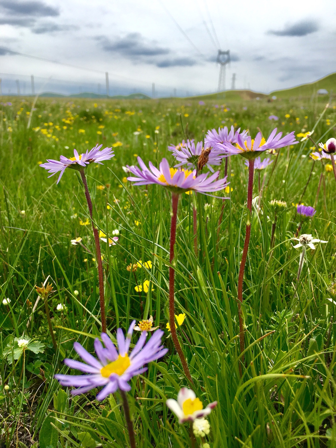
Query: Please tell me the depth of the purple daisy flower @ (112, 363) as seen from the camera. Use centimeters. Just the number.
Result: 17.1
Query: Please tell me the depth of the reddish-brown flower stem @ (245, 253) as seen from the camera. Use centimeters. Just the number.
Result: 25.8
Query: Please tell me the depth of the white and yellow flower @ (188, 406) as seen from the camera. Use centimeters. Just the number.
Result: 16.5
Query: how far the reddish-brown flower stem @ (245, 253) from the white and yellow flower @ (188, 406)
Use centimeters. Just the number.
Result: 11.7
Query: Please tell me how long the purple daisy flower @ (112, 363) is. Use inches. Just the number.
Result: 1.8
